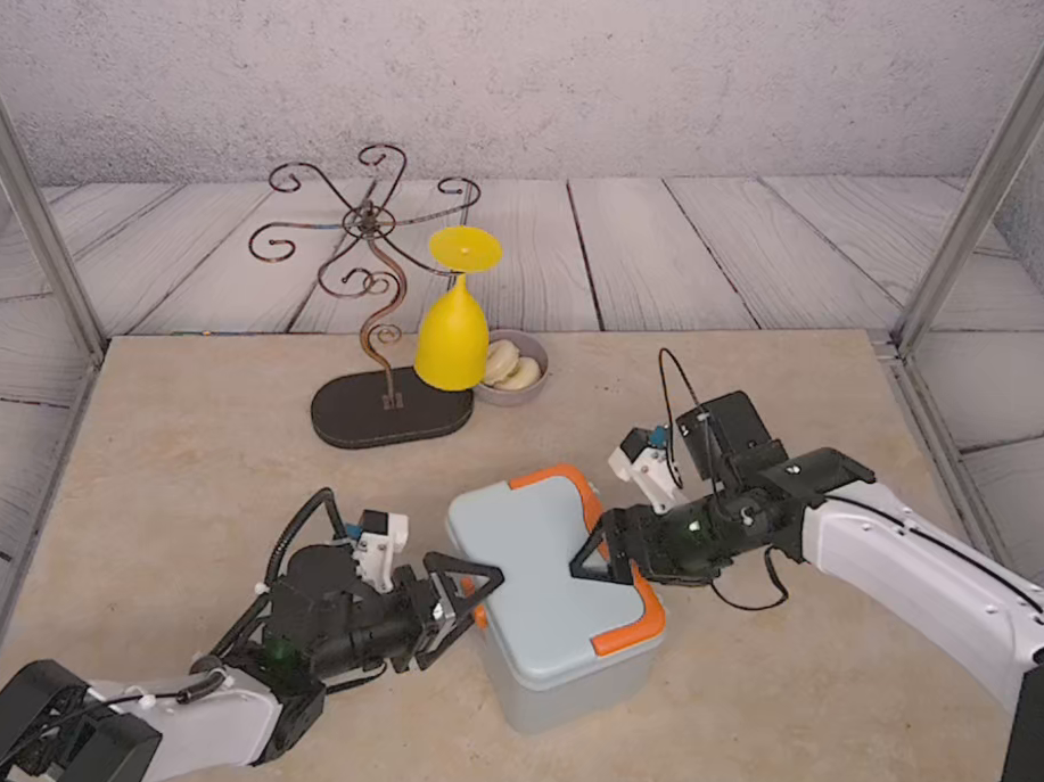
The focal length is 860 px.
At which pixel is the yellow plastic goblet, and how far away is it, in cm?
(449, 348), 92.9 cm
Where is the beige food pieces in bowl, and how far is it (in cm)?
(508, 368), 111.5 cm
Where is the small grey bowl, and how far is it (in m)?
(529, 347), 1.141 m
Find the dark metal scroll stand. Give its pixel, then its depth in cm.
(389, 408), 113.4 cm
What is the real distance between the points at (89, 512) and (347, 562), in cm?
51.1
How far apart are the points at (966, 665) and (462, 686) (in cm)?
51.5
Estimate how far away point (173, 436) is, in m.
1.14
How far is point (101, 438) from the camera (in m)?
1.14
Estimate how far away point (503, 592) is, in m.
0.80
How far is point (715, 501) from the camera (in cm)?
72.9
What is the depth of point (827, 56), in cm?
95.9
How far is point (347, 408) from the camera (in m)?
1.13
